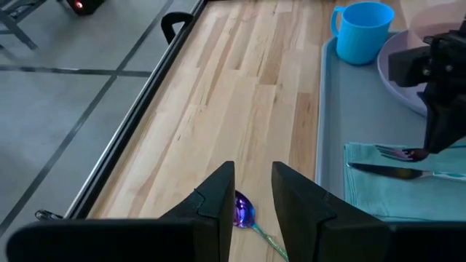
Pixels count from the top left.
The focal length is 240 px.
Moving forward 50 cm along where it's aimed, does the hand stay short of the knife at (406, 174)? Nope.
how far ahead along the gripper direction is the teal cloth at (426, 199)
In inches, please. 6.5 in forward.
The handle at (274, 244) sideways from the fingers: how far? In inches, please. About 1.7 in to the right, I think.
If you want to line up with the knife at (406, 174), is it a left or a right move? For the knife at (406, 174), it's right.
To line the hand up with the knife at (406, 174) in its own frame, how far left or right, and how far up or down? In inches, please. The in-plane displacement from the gripper axis to the knife at (406, 174) amounts to 9.2 in to the right and 4.5 in down.
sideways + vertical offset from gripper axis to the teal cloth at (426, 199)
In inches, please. Move 9.6 in to the right and 5.2 in down.
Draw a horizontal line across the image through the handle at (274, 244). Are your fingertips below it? Nope.
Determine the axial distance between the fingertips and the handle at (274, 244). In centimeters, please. 15.1 cm along the approach axis.
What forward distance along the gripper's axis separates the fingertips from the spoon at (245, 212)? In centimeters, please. Approx. 18.1 cm.
